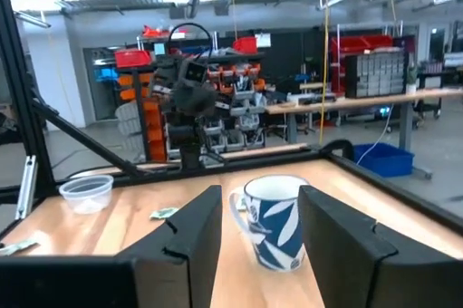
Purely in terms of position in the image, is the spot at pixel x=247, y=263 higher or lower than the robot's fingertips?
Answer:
lower
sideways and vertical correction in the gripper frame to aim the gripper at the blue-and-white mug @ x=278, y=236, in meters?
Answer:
right 0.045 meters / down 0.167 meters
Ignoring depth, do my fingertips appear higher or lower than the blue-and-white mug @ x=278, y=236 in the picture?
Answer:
higher
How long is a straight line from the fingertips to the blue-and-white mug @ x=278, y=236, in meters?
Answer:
around 0.257 meters
